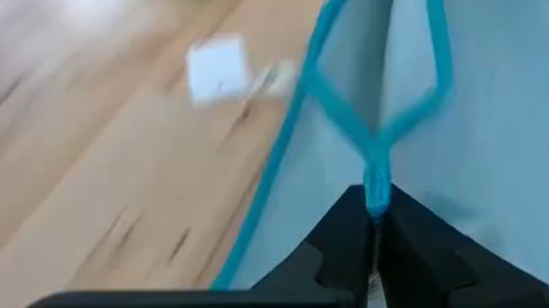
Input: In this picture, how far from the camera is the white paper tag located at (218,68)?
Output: 26.6 centimetres
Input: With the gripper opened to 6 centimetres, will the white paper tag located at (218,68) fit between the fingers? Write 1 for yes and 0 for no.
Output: 1
